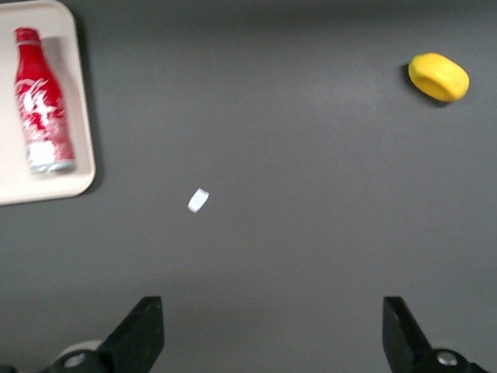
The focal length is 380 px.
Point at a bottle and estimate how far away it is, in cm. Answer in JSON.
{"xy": [40, 101], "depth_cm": 47.7}
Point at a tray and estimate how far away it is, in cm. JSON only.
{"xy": [6, 181], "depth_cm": 52.1}
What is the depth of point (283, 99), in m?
0.530
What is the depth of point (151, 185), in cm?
52.7
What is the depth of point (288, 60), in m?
0.528
